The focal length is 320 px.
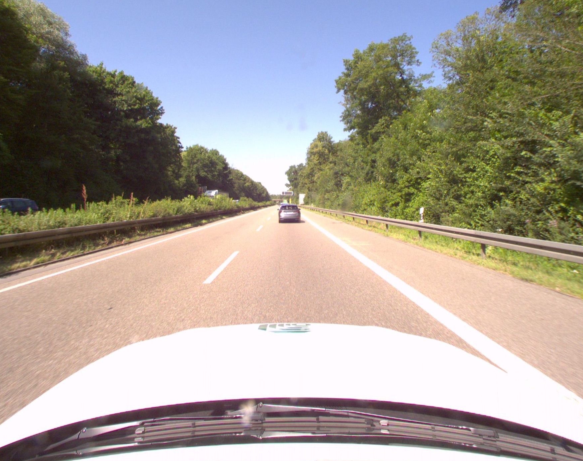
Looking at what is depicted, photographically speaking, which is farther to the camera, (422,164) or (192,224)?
(192,224)

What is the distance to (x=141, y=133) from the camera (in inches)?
1820

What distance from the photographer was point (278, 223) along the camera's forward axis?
23.6 metres

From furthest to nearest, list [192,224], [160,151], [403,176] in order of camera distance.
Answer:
[160,151] > [192,224] > [403,176]

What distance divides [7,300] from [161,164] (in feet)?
172

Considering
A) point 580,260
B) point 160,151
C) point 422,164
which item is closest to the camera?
point 580,260

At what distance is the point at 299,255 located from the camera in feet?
30.9

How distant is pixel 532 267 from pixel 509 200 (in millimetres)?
3412

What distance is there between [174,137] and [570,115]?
73002 mm

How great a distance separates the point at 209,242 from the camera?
12536 millimetres

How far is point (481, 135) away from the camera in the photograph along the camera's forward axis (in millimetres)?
13001

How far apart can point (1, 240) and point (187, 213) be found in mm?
14076

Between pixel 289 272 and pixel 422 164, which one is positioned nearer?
pixel 289 272

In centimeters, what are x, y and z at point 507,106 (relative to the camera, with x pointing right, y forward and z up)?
(640, 953, 365)

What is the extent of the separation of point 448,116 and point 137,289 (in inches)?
545

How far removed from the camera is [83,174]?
37723 mm

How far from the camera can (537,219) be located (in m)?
9.42

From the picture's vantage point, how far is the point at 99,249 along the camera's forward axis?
10.7 metres

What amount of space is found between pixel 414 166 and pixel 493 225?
1017cm

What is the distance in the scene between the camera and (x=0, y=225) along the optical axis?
8.09 metres

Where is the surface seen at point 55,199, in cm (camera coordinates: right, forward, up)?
(-2444, 3233, 311)

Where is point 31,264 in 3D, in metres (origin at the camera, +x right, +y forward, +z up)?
(-6.42, 7.85, -0.82)

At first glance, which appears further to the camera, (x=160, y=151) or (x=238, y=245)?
(x=160, y=151)
